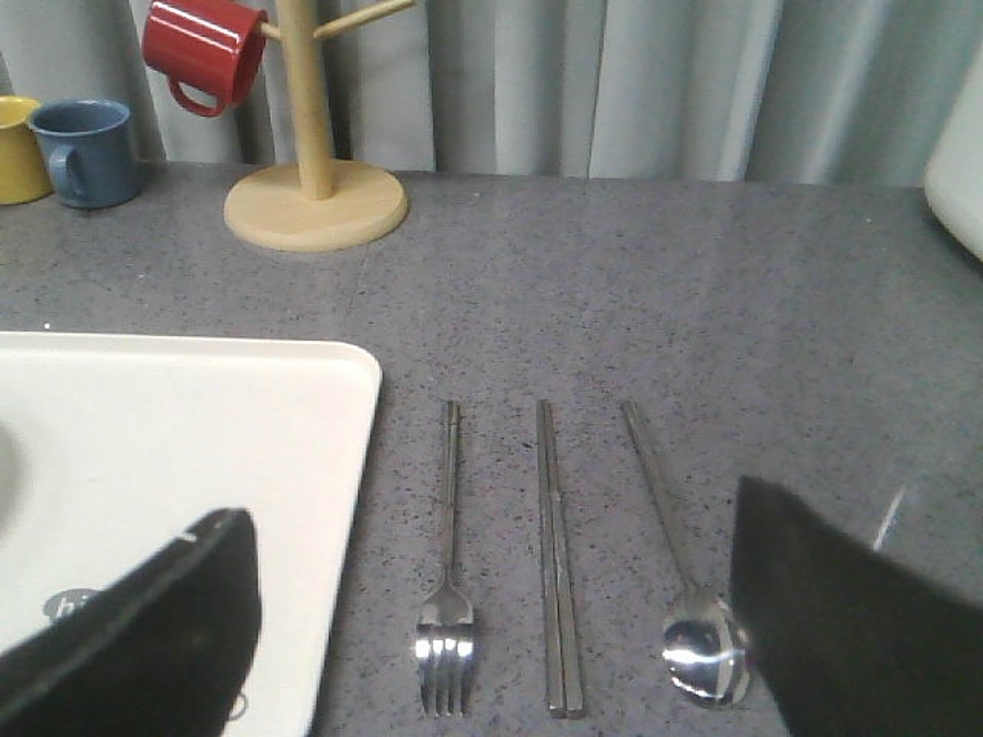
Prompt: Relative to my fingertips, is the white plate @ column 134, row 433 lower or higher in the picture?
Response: The white plate @ column 134, row 433 is higher in the picture.

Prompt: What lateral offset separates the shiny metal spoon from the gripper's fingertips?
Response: That's 3.5 inches right.

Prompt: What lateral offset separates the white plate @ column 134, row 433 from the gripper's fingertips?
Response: That's 7.8 inches left.

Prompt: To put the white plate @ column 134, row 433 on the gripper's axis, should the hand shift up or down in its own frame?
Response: You'd move down.

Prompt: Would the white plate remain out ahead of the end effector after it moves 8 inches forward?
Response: yes

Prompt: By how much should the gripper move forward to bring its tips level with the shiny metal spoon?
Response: I'd say 6.5 inches.

